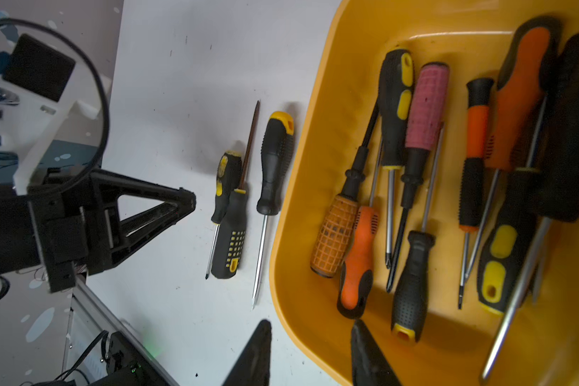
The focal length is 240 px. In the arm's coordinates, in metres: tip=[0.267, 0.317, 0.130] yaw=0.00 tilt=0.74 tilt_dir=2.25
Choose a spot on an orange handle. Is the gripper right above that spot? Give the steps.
Orange handle: at (357, 270)
Where the gripper would land: (373, 278)
Error right in the image ≈ -0.010 m
Error up in the image ≈ 0.006 m
Image right, in the arm's axes = (cos(yaw), sin(yaw)) = (cos(0.00), sin(0.00)) = (1.000, 0.000)
Image up, in the arm's axes = (-sin(yaw), cos(yaw)) = (0.000, 1.000)
Move = error right × image right + error up × image up = -0.010 × (1.000, 0.000) + 0.006 × (0.000, 1.000) = (-0.010, 0.006) m
Target = tip + move = (0.267, 0.317) + (-0.010, 0.006) = (0.257, 0.323) m
Length of the move = √((-0.010)² + 0.006²) = 0.012 m
Lined up (within 0.02 m)? 0.012 < 0.02, so yes
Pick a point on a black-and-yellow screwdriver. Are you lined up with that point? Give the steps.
Black-and-yellow screwdriver: at (229, 240)
Where the gripper would land: (373, 278)
Error right in the image ≈ -0.149 m
Error up in the image ≈ 0.020 m
Image right, in the arm's axes = (cos(yaw), sin(yaw)) = (cos(0.00), sin(0.00)) = (1.000, 0.000)
Image up, in the arm's axes = (-sin(yaw), cos(yaw)) = (0.000, 1.000)
Move = error right × image right + error up × image up = -0.149 × (1.000, 0.000) + 0.020 × (0.000, 1.000) = (-0.149, 0.020) m
Target = tip + move = (0.267, 0.317) + (-0.149, 0.020) = (0.118, 0.337) m
Length of the move = √((-0.149)² + 0.020²) = 0.150 m
Lined up (within 0.02 m)? 0.150 ≥ 0.02, so no
